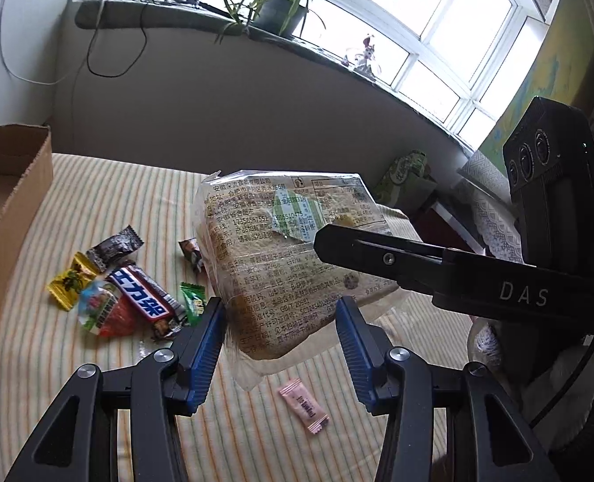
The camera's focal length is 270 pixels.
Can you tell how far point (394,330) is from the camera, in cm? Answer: Roughly 29.3 cm
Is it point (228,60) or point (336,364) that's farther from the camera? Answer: Point (228,60)
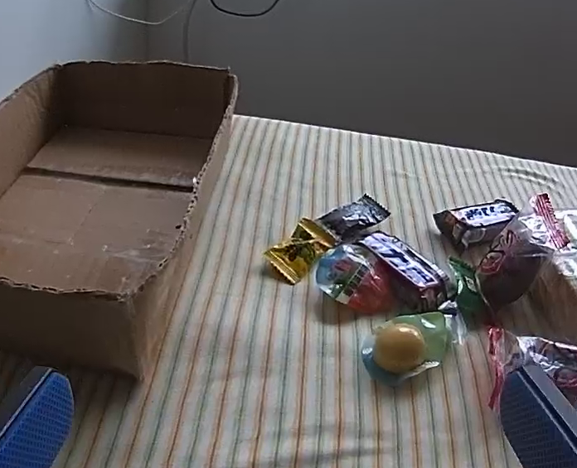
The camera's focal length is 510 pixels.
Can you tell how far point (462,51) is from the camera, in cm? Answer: Roughly 76.0 cm
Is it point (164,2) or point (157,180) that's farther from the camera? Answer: Point (164,2)
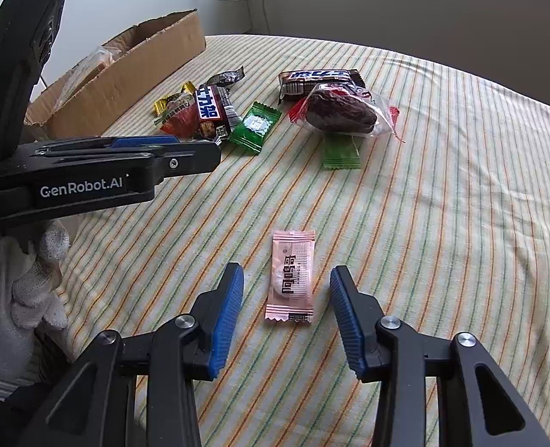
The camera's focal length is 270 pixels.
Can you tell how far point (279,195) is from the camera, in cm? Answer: Roughly 15.9 cm
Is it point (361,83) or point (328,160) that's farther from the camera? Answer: Point (361,83)
